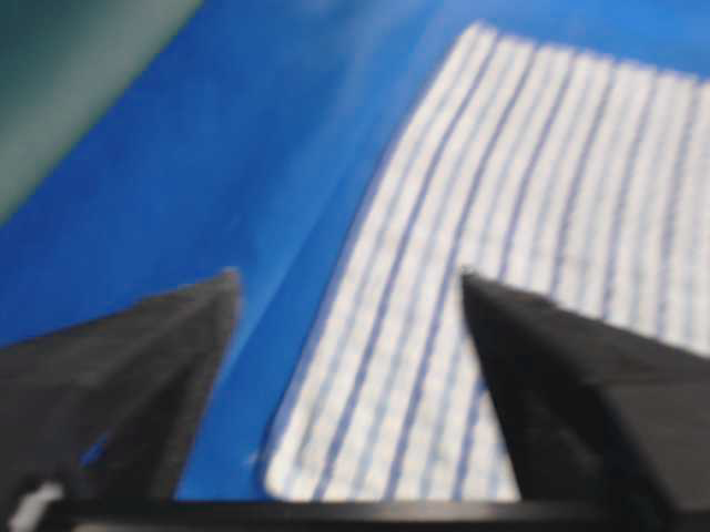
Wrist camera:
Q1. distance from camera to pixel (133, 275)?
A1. From where the picture was taken, pixel (133, 275) is about 368 mm away.

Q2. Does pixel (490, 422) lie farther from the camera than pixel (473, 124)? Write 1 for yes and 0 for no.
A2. 0

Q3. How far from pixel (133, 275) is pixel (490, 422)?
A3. The real-world distance between pixel (490, 422) and pixel (133, 275) is approximately 194 mm.

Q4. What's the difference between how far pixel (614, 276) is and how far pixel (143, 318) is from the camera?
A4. Seen from the camera, pixel (614, 276) lies further off than pixel (143, 318) by about 243 mm.

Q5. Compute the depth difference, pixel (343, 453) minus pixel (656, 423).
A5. Measured from the camera, pixel (343, 453) sits behind pixel (656, 423) by 225 mm.

